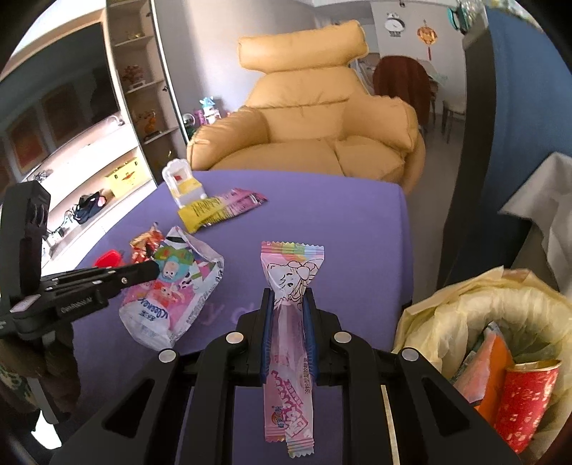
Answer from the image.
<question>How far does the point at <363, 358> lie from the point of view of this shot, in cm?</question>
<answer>I'd say 6.4cm.</answer>
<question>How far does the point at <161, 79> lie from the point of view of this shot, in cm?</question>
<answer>I'd say 126.2cm.</answer>
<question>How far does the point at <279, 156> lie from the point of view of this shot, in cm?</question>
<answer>I'd say 61.0cm.</answer>
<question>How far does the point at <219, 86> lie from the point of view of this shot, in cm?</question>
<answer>I'd say 196.8cm.</answer>
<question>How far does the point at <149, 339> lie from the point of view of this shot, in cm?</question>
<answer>I'd say 15.2cm.</answer>
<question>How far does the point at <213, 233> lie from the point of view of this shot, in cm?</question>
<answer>I'd say 30.8cm.</answer>
